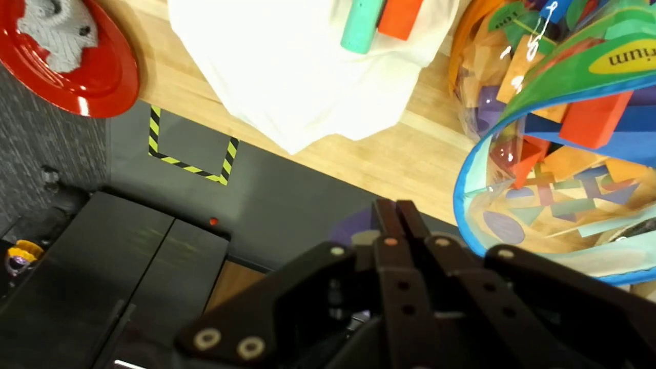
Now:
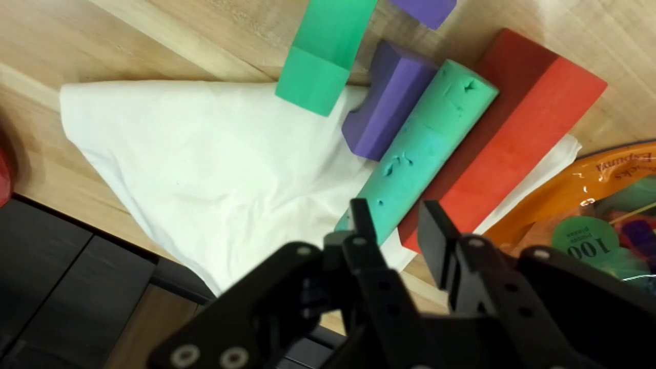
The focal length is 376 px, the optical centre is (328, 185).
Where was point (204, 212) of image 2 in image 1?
[261, 65]
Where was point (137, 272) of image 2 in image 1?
[213, 252]
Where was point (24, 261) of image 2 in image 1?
[124, 245]
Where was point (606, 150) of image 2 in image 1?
out of view
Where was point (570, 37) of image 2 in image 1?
out of view
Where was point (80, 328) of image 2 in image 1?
[174, 297]
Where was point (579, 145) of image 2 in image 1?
out of view
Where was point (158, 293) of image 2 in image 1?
[234, 269]
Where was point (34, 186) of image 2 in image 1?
[149, 89]
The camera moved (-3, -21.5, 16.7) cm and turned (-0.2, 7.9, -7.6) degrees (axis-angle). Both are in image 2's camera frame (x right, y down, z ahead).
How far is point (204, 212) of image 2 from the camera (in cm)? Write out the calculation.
Same point in image 1: (261, 65)
Lens distortion: small
Without the rotation = (261, 65) rotated by (0.2, -7.9, 7.6) degrees = (223, 48)
Disparity in y = 48 − 212 = -164 px
Pixels from centre = 48 − 185 = -137 px
Depth = (focal length × move down − pixels from centre × move ahead) ÷ disparity = (376 × (-21.5) − (-137) × 16.7) ÷ (-164) = (-8084 − (-2287.9)) ÷ (-164) = -5796.1 ÷ (-164) = 35.3 cm
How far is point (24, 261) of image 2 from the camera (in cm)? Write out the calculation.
Same point in image 1: (124, 245)
Lens distortion: small
Without the rotation = (124, 245) rotated by (0.2, -7.9, 7.6) degrees = (44, 215)
Disparity in y = 215 − 261 = -46 px
Pixels from centre = 215 − 185 = 30 px
Depth = (focal length × move down − pixels from centre × move ahead) ÷ disparity = (376 × (-21.5) − 30 × 16.7) ÷ (-46) = (-8084 − 501) ÷ (-46) = -8585 ÷ (-46) = 186.6 cm
